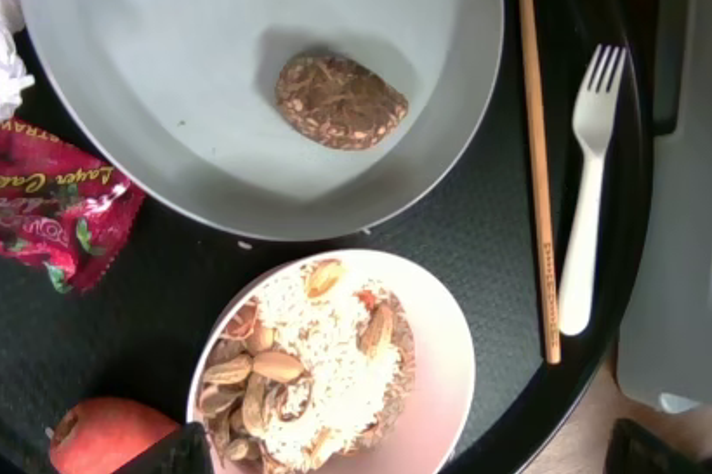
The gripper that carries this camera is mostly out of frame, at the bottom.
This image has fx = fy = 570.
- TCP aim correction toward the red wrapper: 5.0 inches left, then 0.2 inches up
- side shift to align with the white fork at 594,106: 3.9 inches right
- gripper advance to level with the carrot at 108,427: 3.1 inches
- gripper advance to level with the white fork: 9.5 inches
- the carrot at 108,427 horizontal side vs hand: Left
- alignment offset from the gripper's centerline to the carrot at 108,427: 4.3 inches left, then 2.8 inches down
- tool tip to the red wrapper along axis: 4.2 inches
